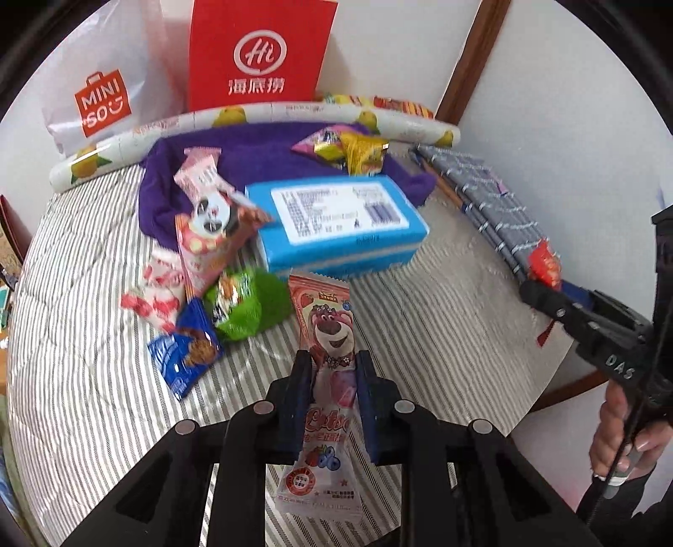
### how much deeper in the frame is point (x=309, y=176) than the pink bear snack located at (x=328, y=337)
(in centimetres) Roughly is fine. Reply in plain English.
Relative to the pink bear snack located at (x=328, y=337), point (x=309, y=176) is further back by 21 cm.

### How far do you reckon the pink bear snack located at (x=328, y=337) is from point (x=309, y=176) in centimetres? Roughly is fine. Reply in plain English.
Between the pink bear snack located at (x=328, y=337) and point (x=309, y=176), the distance is 28 cm.

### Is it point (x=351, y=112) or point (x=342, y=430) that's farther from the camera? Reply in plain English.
Of the two, point (x=351, y=112) and point (x=342, y=430), the farther is point (x=351, y=112).

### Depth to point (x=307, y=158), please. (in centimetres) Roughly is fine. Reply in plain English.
Seen from the camera, point (x=307, y=158) lies at a depth of 35 cm.

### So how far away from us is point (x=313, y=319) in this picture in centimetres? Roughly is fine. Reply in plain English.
Relative to the camera, point (x=313, y=319) sits at a depth of 12 cm.

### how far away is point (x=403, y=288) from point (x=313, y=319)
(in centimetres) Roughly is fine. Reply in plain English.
A string stretched from point (x=313, y=319) to point (x=403, y=288) would measure 16 cm.

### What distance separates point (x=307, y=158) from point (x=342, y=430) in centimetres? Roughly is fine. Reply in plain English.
Point (x=342, y=430) lies at a distance from point (x=307, y=158) of about 36 cm.

